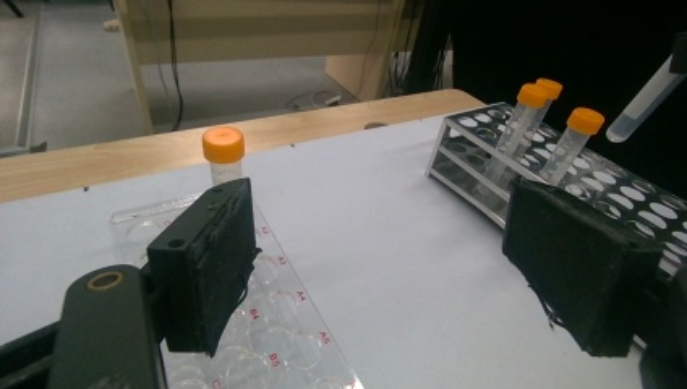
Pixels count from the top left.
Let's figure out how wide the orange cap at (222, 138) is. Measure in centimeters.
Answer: 2.0 cm
